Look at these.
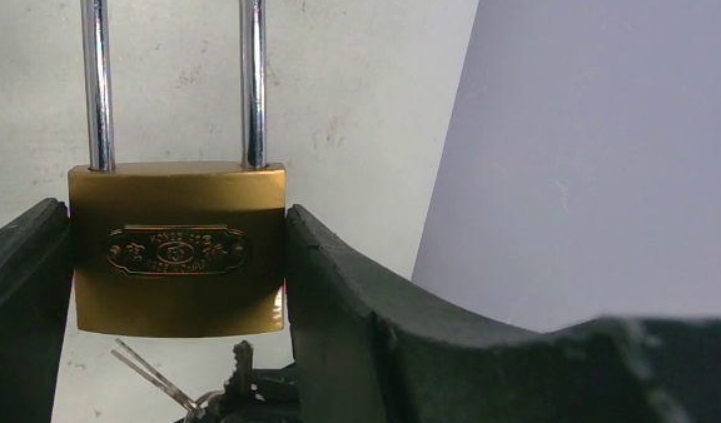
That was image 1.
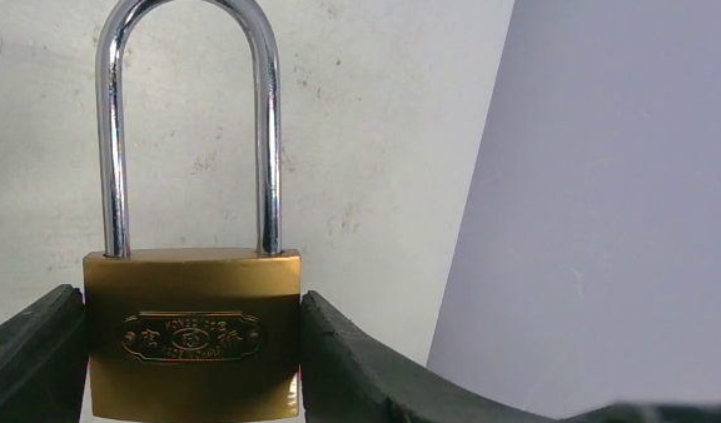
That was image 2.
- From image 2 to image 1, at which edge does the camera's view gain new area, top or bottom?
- bottom
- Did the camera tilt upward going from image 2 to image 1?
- no
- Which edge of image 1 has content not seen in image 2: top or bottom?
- bottom
